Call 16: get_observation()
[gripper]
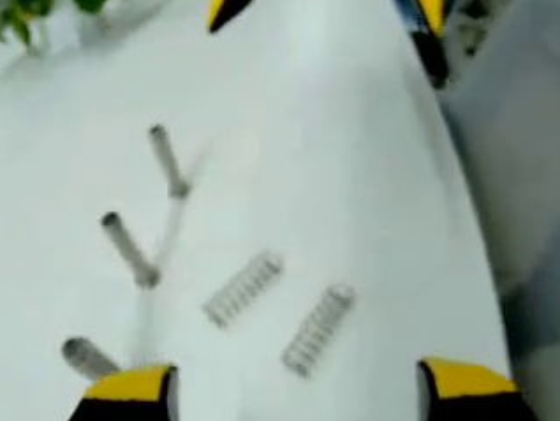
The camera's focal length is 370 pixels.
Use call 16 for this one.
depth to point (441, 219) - 233 millimetres.
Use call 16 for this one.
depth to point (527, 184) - 227 millimetres.
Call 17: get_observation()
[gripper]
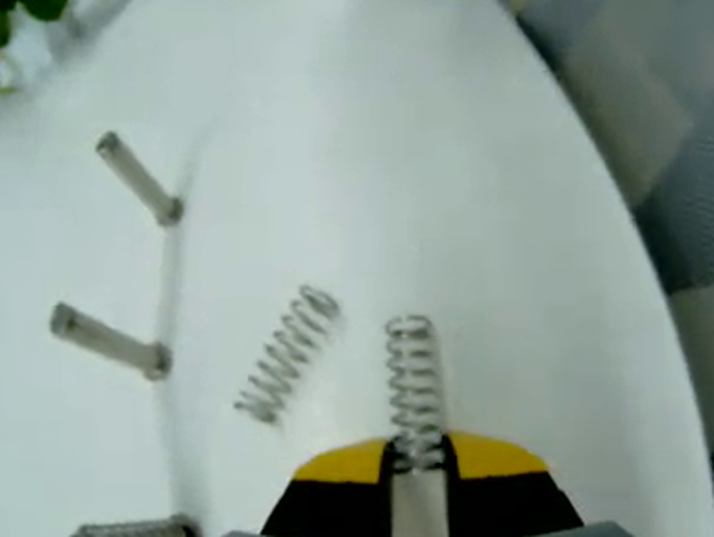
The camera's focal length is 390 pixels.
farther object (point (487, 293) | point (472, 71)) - Point (472, 71).
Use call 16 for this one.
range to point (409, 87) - 347 millimetres.
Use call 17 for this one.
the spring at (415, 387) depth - 127 millimetres.
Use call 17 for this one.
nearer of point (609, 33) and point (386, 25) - Point (609, 33).
